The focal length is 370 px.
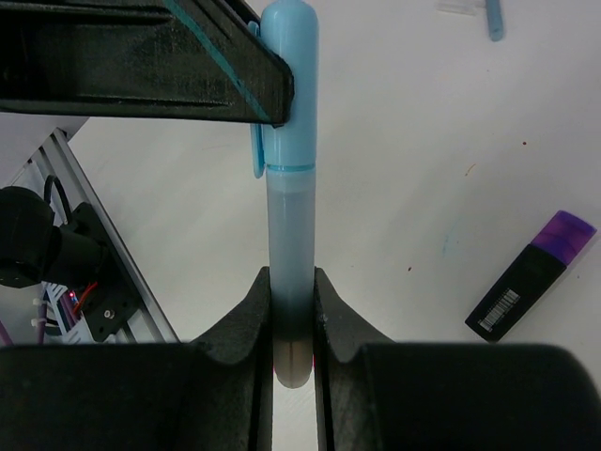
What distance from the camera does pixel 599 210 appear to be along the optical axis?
256 millimetres

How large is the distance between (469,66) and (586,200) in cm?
15.7

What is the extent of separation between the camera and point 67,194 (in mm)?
538

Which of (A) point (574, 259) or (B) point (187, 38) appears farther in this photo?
(A) point (574, 259)

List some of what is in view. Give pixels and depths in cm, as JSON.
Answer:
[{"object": "slim bluish cap", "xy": [492, 19], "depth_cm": 33.6}, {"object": "light blue marker", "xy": [291, 225], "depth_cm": 10.3}]

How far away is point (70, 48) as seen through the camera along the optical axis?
8.9cm

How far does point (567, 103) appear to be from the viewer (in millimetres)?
289

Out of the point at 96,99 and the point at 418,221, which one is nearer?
the point at 96,99

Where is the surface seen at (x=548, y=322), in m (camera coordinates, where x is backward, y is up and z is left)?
(-0.247, -0.066, -0.170)

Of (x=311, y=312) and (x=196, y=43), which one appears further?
(x=311, y=312)

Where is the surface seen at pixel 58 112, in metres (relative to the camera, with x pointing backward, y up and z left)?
(-0.091, 0.029, 0.060)

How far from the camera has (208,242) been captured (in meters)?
0.397

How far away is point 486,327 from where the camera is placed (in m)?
0.252

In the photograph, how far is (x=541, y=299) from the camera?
25.4cm

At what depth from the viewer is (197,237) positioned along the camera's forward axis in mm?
406

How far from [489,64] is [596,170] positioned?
5.16 inches

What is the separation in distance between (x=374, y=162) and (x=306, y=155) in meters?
0.260

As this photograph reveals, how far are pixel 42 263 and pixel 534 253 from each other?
44.3 cm
